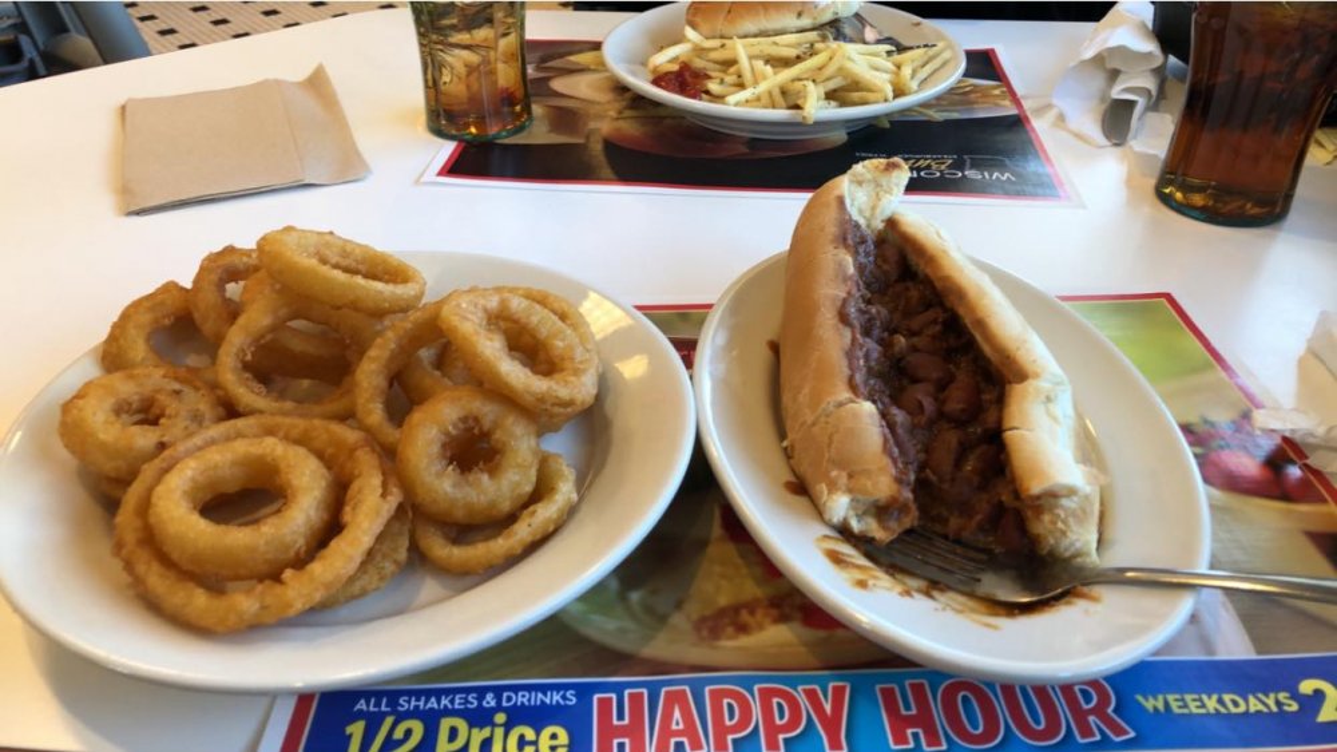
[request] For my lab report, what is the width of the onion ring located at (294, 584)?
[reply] 9 cm.
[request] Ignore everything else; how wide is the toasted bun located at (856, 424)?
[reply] 10 cm.
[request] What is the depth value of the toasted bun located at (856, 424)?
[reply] 41 cm.
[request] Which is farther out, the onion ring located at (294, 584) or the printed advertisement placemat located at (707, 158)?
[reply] The printed advertisement placemat.
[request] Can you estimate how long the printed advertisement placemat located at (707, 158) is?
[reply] 37 cm.
